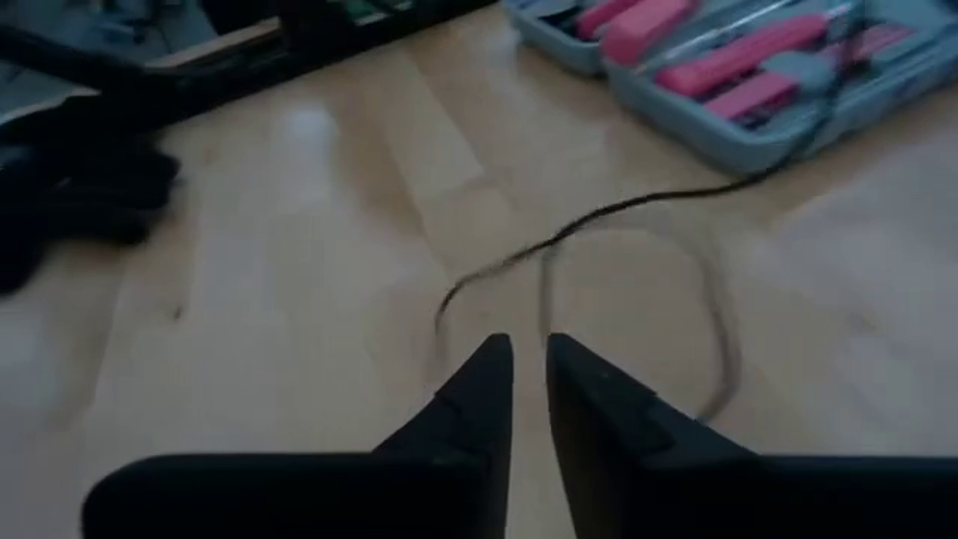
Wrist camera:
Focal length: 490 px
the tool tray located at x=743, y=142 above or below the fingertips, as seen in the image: above
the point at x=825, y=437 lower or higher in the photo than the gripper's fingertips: lower
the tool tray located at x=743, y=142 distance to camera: 20.8cm
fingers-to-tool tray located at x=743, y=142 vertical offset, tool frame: 3.4cm up
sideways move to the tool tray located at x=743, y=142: 10.1cm right
